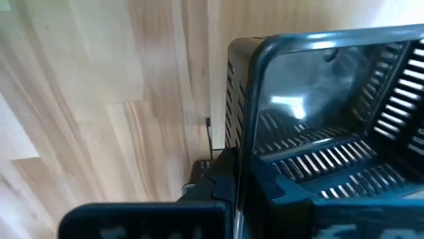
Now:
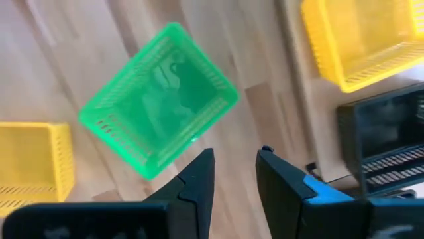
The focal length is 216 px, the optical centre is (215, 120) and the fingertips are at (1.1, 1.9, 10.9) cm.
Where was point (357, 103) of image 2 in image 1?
[270, 39]
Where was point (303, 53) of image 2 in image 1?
out of view
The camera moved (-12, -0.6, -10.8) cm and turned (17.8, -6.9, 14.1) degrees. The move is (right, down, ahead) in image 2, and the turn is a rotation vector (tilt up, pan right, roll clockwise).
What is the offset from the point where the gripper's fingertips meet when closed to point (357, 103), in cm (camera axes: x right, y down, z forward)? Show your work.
In image 1: (270, 39)
Lens distortion: small
Corrected for the turn = (270, 39) rotated by (-17.8, 6.9, -14.1) degrees = (281, 94)
Shift in x = 281 - 357 = -76 px
Pixels from centre = 281 - 215 = 66 px
Depth = (focal length * move right - pixels from centre * move ahead) / shift = (216 * (-12) - 66 * (-10.8)) / (-76) = (-2592 - (-712.8)) / (-76) = -1879.2 / (-76) = 24.7 cm
Right of the camera: about 16.5 cm
Down from the camera: about -2.0 cm
Offset = (right, down, depth) - fingertips = (16.5, -2.0, 24.7) - (1.1, 1.9, 10.9) = (15.4, -3.9, 13.8) cm
Would closing now pinch that exact spot? no
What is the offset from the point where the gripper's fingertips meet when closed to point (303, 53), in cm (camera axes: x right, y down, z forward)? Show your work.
In image 1: out of view, so can't triangulate
Estimated depth: about 26.0 cm
Right of the camera = (x - centre x) * depth / focal length = (303 - 215) * 26.0 / 216 = 10.6 cm
Down from the camera = (y - centre y) * depth / focal length = (53 - 120) * 26.0 / 216 = -8.1 cm
Offset = (right, down, depth) - fingertips = (10.6, -8.1, 26.0) - (1.1, 1.9, 10.9) = (9.5, -10.0, 15.1) cm
Would closing now pinch that exact spot? no
